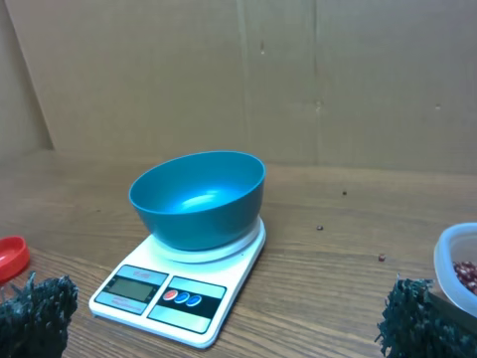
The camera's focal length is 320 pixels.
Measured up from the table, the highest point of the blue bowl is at 10.4 centimeters.
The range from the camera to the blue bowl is 46.9 centimeters.
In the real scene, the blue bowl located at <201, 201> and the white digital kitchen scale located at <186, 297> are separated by 16.2 centimeters, point to point.
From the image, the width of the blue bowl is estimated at 13.8 centimeters.
